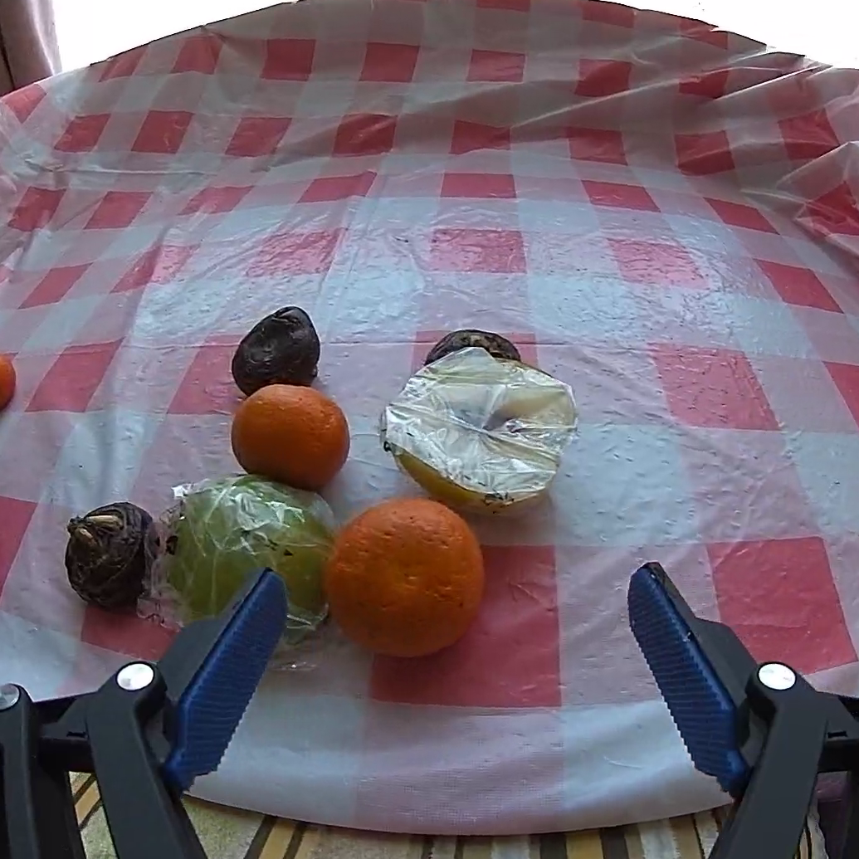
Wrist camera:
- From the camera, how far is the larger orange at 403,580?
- Judging by eye, the larger orange at 403,580 is 0.122 metres from the camera.
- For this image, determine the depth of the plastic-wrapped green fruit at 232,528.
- The distance between the lens and the plastic-wrapped green fruit at 232,528 is 0.129 metres.
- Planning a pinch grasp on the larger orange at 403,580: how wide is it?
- The real-world width of the larger orange at 403,580 is close to 0.042 metres.
